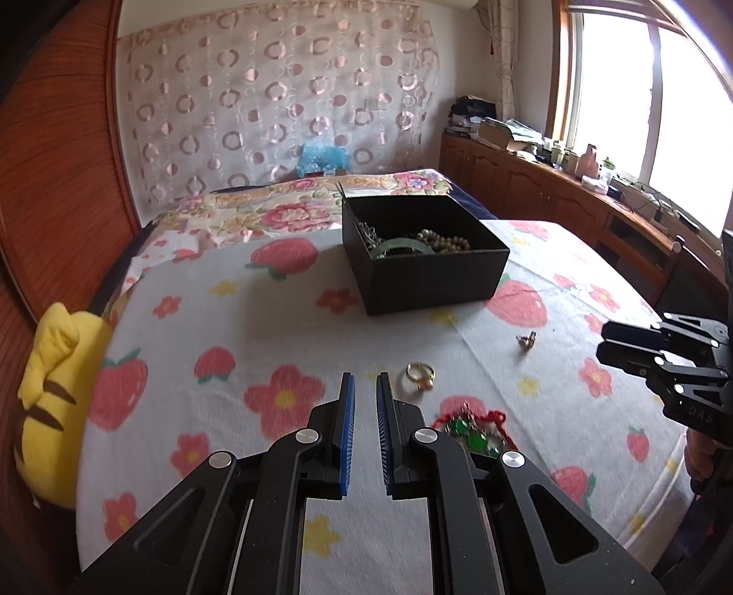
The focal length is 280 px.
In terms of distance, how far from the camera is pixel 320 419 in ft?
0.304

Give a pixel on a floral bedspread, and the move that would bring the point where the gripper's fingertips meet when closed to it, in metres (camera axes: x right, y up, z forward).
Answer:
[284, 206], offset (-0.348, 0.482, 0.983)

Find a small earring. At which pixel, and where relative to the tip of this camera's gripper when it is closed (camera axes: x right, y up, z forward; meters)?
[527, 340], offset (0.142, 0.009, 0.087)

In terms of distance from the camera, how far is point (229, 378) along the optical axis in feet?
0.606

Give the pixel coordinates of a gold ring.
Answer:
(420, 373)

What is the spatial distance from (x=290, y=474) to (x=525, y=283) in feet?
1.008

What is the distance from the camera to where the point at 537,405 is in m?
0.173

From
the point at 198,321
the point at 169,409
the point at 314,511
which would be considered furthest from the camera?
the point at 198,321

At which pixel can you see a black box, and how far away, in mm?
[426, 270], 213 mm

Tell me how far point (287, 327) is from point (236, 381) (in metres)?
0.062

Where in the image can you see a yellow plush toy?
[55, 398]

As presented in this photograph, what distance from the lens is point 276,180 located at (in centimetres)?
186.4

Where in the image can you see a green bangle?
[402, 243]

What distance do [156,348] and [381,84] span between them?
7.125 feet

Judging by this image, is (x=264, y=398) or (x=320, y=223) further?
(x=320, y=223)

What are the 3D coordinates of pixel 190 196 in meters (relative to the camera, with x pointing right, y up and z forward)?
(-1.315, 0.862, 1.683)

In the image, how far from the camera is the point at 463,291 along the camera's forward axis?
240 mm

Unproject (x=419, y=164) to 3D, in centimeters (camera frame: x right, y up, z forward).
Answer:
(43.8, 120.1, 206.7)

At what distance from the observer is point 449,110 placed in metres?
1.799

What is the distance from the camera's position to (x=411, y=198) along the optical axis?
0.989 feet

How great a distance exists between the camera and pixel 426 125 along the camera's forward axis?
1.850 metres

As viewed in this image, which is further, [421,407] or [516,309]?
[516,309]

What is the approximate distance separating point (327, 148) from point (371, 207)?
1883 mm
